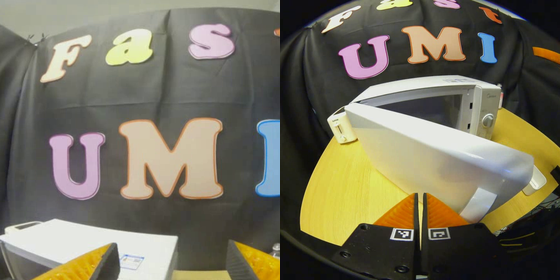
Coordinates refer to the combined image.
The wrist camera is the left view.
Tell me the distance from the camera to the small bottle at x=277, y=251. Approximately 46 cm.
What's the depth to the microwave at x=144, y=273? Approximately 32 cm.
How far is the small bottle at x=277, y=251 to the spot at x=34, y=148? Approximately 116 cm.
From the camera, how far is the spot at x=34, y=148? Approximately 97 cm.
what is distance of the spot at x=198, y=41 to the camera Approximately 81 cm.
